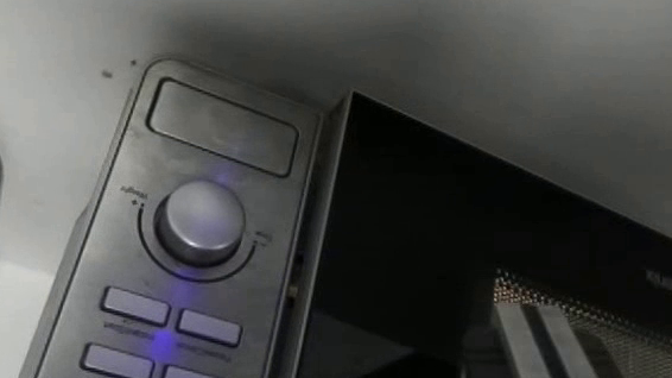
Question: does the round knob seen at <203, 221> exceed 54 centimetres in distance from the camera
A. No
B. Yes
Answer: A. No

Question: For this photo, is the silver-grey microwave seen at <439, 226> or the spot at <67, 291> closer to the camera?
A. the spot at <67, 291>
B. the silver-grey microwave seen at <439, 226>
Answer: A. the spot at <67, 291>

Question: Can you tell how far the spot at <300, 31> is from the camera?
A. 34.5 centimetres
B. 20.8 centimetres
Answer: A. 34.5 centimetres

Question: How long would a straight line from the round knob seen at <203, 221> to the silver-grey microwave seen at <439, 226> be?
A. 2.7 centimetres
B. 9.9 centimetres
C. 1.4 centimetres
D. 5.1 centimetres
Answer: B. 9.9 centimetres

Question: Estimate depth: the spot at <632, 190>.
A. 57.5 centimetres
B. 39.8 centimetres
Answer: B. 39.8 centimetres

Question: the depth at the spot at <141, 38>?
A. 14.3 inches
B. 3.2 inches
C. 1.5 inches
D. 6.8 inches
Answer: A. 14.3 inches

